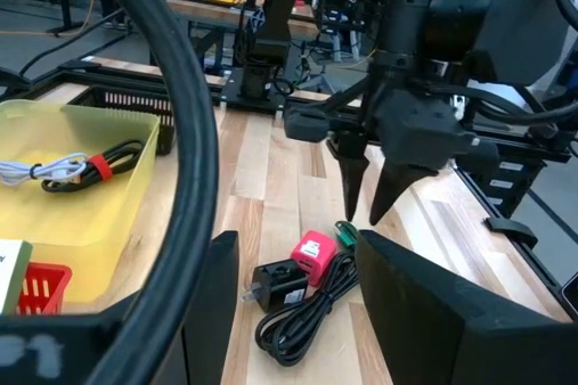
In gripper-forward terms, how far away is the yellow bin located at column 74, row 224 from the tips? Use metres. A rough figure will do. 0.24 metres
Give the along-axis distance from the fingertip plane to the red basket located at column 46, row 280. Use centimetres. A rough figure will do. 11 centimetres
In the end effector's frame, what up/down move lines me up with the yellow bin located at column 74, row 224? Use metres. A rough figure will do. Down: 0.11 metres
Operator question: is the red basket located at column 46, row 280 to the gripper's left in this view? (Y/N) Y
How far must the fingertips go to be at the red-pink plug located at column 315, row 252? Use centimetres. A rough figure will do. 24 centimetres
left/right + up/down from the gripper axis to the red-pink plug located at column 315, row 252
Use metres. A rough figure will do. Right: 0.03 metres, down: 0.12 metres
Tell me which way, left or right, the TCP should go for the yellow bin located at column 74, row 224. Left
